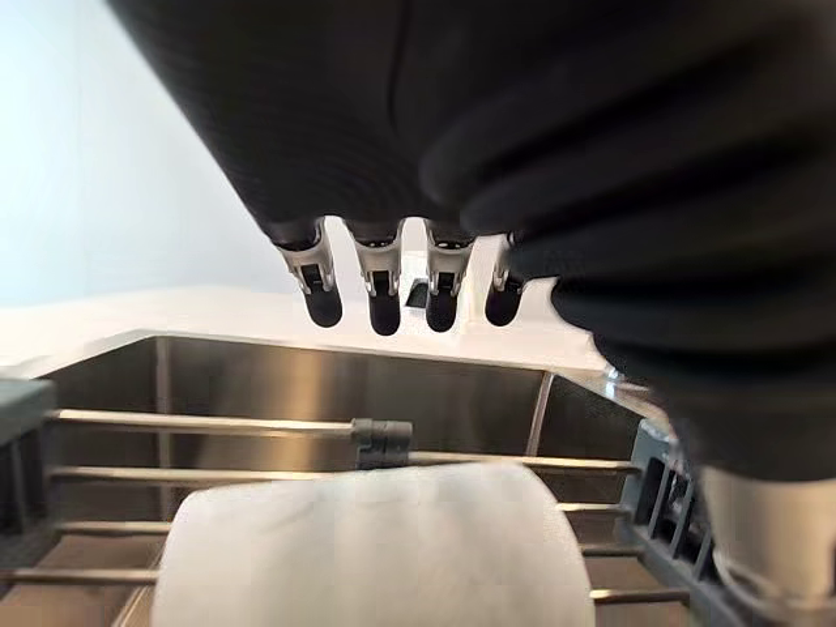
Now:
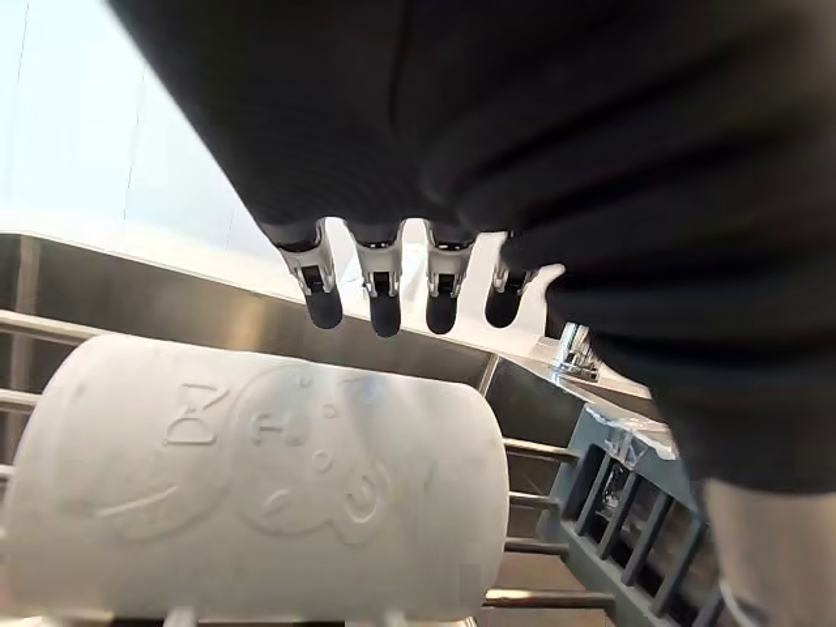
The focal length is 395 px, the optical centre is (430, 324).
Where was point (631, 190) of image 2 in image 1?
on the gripper
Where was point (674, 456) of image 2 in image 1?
hidden
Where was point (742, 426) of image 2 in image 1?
on the gripper
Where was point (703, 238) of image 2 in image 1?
on the gripper
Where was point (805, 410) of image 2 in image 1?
on the gripper
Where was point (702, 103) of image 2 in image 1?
on the gripper
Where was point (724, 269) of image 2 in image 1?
on the gripper
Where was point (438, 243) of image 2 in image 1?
on the gripper
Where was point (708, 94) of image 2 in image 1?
on the gripper
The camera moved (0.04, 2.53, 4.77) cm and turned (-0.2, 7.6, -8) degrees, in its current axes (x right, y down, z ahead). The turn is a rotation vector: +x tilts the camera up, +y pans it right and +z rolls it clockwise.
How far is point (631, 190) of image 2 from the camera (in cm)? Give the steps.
Same point in image 1: it moves with the camera, so can't triangulate
Estimated depth ≈ 5.5 cm
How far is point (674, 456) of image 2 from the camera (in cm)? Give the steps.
Same point in image 1: hidden, so can't triangulate
Estimated depth ≈ 22.0 cm
